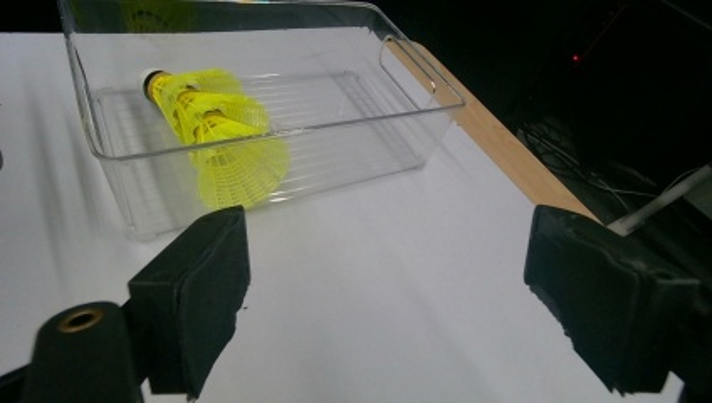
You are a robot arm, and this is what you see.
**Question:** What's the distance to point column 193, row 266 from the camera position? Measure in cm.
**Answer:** 6.5 cm

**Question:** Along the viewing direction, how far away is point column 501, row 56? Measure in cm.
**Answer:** 136.2 cm

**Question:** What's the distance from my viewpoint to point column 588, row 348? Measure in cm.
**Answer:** 7.3 cm

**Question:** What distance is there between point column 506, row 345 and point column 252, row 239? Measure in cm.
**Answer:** 19.5 cm

